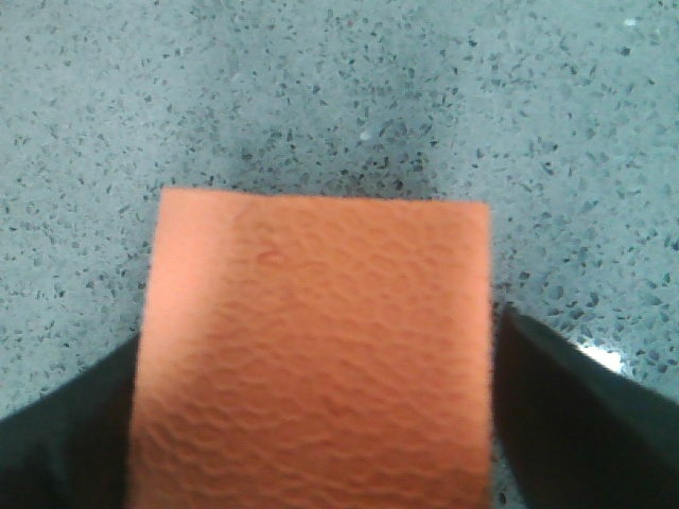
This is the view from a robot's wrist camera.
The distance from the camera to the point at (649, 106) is 144 mm.
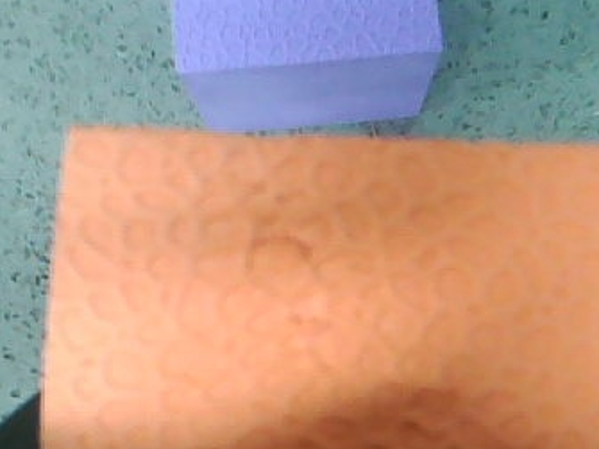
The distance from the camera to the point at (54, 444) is 86 mm.
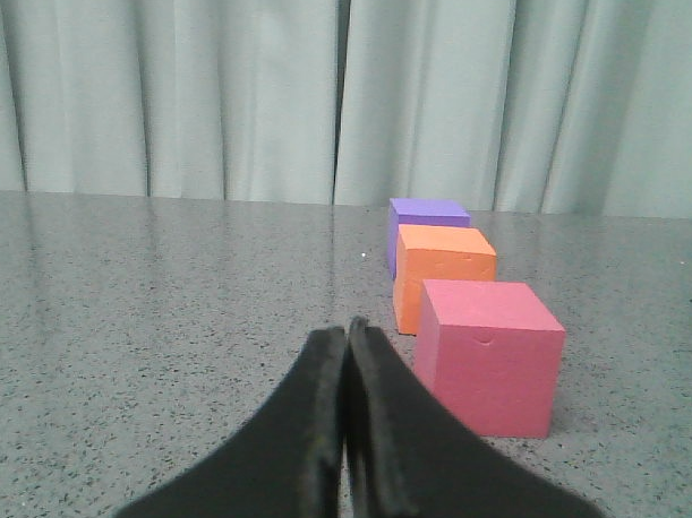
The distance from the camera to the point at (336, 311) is 415 mm.
